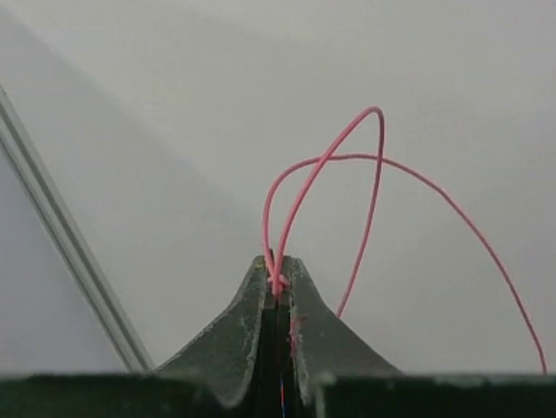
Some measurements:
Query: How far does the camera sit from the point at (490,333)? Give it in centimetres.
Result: Around 47.2 cm.
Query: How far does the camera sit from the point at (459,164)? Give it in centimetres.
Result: Around 41.5 cm.
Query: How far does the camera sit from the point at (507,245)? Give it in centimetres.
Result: Around 42.3 cm.
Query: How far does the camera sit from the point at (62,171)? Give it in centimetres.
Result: Around 75.3 cm.
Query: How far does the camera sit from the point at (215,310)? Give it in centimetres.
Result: Around 69.9 cm.
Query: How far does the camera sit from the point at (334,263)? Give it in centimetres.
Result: Around 54.1 cm.
